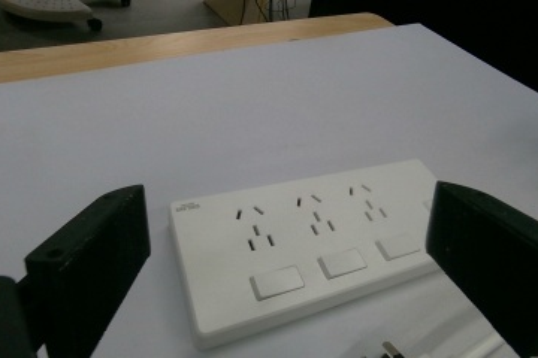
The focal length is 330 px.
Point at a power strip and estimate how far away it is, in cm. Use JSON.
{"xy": [292, 246], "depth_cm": 20.1}
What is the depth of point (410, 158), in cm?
31.6
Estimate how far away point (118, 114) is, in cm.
29.3
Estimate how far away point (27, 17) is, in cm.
149.3
